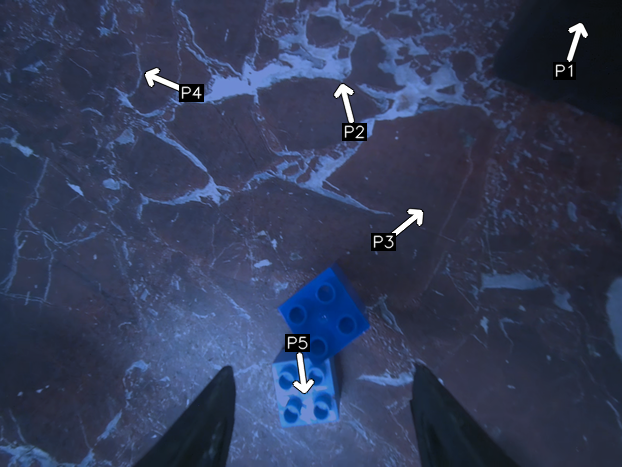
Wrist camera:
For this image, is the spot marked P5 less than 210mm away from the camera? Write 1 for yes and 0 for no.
1

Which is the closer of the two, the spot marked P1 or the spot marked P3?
the spot marked P1

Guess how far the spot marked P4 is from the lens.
around 185mm

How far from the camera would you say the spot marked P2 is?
around 163mm

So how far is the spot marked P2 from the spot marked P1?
around 110mm

